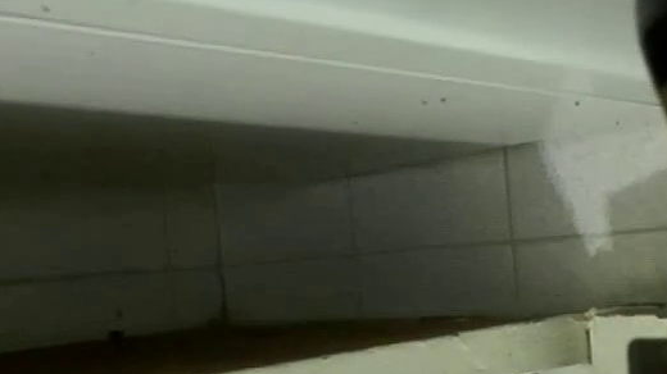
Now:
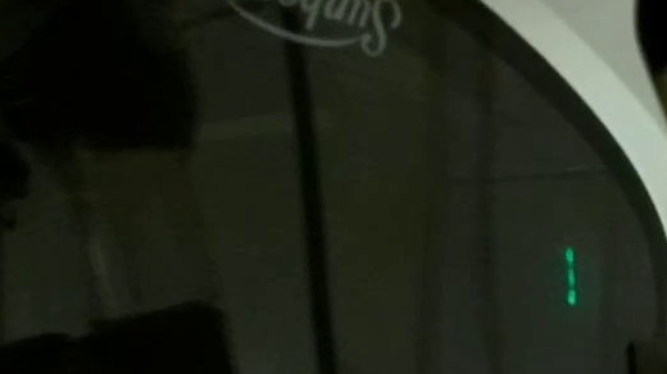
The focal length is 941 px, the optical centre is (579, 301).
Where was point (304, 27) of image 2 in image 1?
out of view
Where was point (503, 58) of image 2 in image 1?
out of view
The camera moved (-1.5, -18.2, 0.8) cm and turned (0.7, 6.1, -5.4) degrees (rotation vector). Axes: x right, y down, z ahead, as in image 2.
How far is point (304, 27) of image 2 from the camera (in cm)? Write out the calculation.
In image 1: out of view, so can't triangulate
Estimated depth ≈ 17.6 cm
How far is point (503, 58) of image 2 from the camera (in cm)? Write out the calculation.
In image 1: out of view, so can't triangulate
Estimated depth ≈ 21.9 cm
